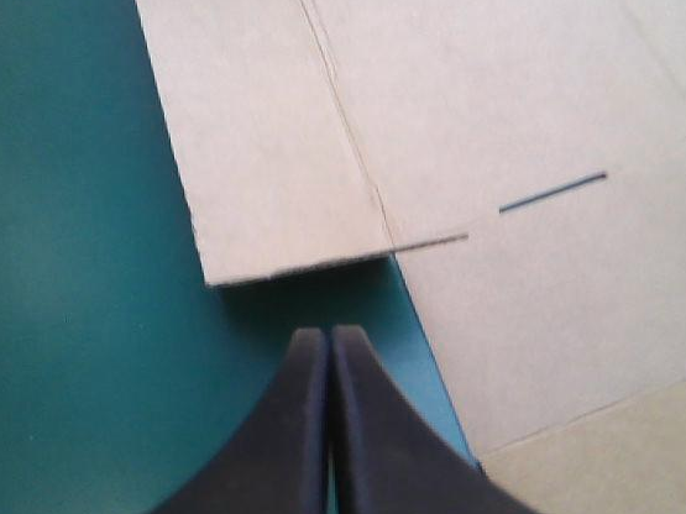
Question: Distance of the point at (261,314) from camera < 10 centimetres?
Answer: no

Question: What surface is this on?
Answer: A smooth teal-green surface

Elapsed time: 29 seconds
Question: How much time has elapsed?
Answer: 29 seconds

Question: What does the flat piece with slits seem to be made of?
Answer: It seems to be made of cardboard.

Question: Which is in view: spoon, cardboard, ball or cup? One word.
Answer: Cardboard

